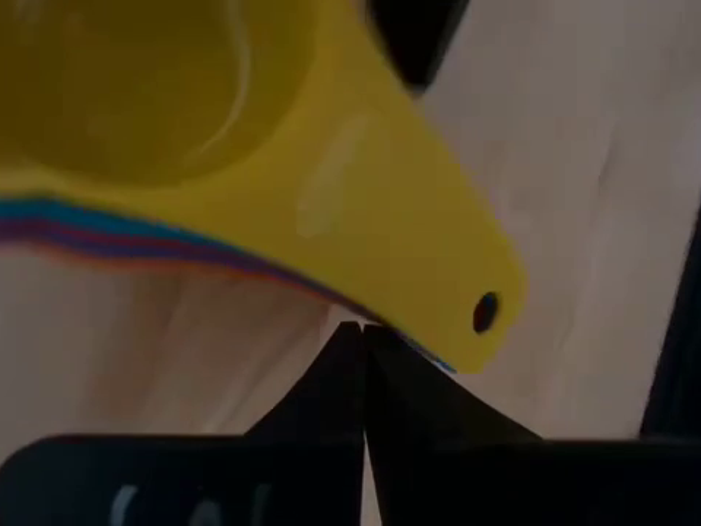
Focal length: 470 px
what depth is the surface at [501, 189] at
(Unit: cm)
17.5 cm.

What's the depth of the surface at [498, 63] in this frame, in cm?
17.4 cm.

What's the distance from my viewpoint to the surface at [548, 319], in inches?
7.3 in.

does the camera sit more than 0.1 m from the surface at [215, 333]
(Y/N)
Y.

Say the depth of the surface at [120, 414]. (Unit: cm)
13.0 cm.

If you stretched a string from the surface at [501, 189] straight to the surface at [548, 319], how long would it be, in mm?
54 mm.

